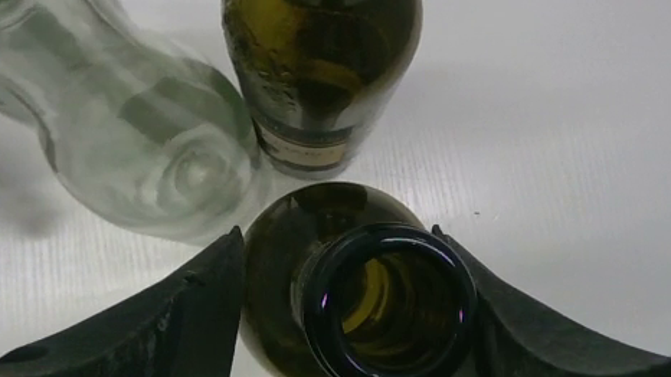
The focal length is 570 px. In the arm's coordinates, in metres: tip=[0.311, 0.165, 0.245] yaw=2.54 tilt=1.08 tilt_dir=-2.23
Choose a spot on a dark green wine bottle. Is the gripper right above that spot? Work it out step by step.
Dark green wine bottle: pixel (327, 315)
Going straight down, the gripper lands at: (336, 250)
Offset right in the picture: about -0.004 m
Offset up in the picture: about -0.015 m
Picture right, in the arm's axes = (cos(yaw), sin(yaw)) = (cos(2.54), sin(2.54)) = (-0.824, 0.566)
Picture up, in the arm's axes = (-sin(yaw), cos(yaw)) = (-0.566, -0.824)
Move = offset right * picture right + offset up * picture up = -0.004 * (-0.824, 0.566) + (-0.015) * (-0.566, -0.824) = (0.012, 0.010) m
Goal = tip + move = (0.311, 0.165) + (0.012, 0.010) = (0.323, 0.175) m
Length of the move = sqrt(0.012^2 + 0.010^2) = 0.016 m
Lined up (within 0.02 m)? 0.016 < 0.02, so yes
